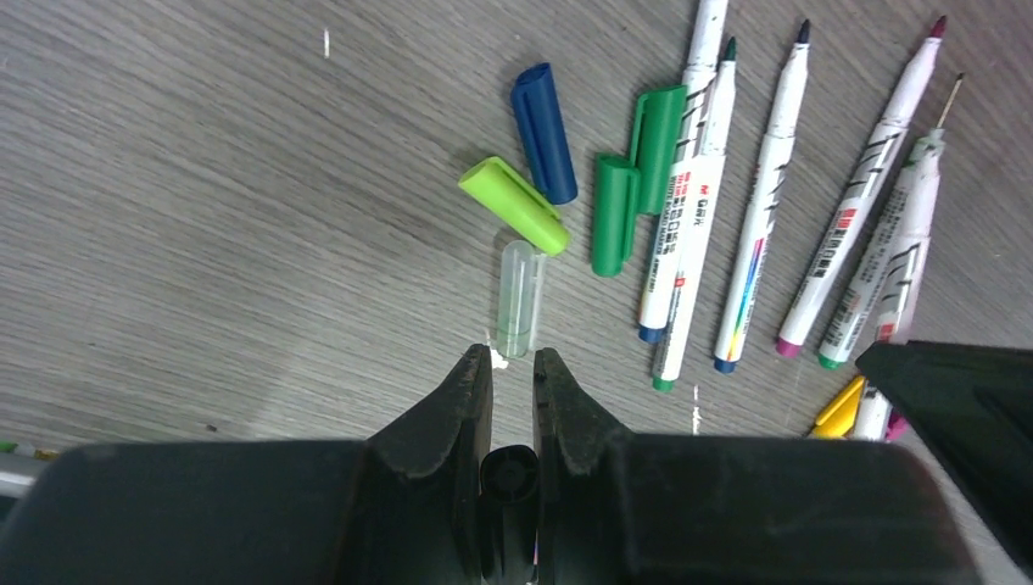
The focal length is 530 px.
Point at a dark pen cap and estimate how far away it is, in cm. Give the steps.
Position in the image: (532, 96)
Endpoints: (527, 70), (557, 204)
Size in the image = √((557 - 527)² + (204 - 70)²) = 137 px
Actual size ≈ 4.1 cm
Depth = focal length × actual size / size in the image = 530 × 4.1 / 137 = 15.9 cm
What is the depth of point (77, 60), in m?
0.132
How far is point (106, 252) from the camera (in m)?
0.155
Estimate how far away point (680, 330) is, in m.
0.208
